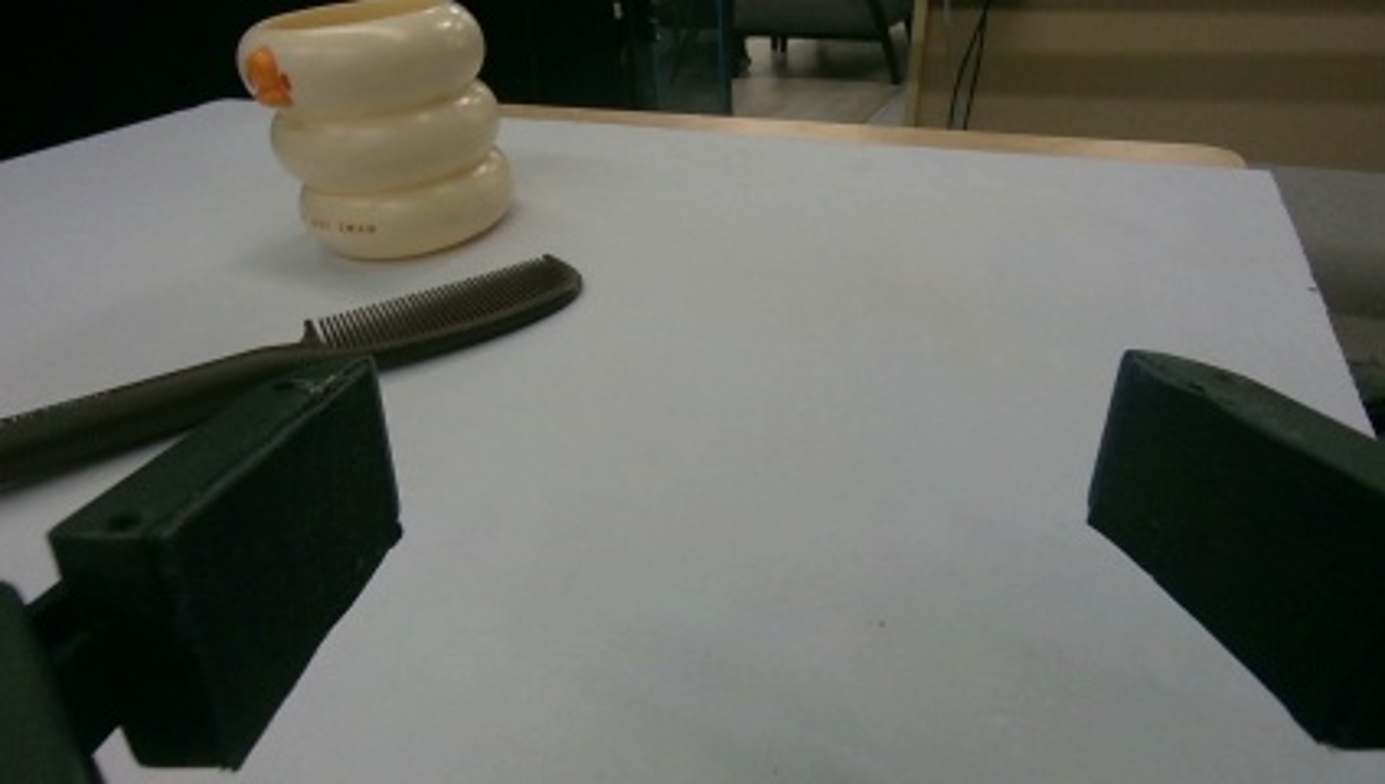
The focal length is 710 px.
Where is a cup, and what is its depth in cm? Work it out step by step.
Location: (364, 66)
Edges: (274, 151), (494, 103)
Span in pixels = sqrt((494 - 274)**2 + (151 - 103)**2) = 225 px
True span ~ 9.7 cm
Distance = focal length * true span / span in pixels = 710 * 9.7 / 225 = 30.6 cm
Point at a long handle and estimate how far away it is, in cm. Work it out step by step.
Location: (53, 436)
Edges: (151, 381), (166, 434)
Span in pixels = sqrt((166 - 151)**2 + (434 - 381)**2) = 55 px
True span ~ 1.8 cm
Distance = focal length * true span / span in pixels = 710 * 1.8 / 55 = 23.2 cm
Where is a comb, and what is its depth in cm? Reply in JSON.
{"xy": [458, 315], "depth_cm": 27.4}
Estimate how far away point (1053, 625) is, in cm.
15.0
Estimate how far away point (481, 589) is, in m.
0.172
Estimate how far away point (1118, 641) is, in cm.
14.5
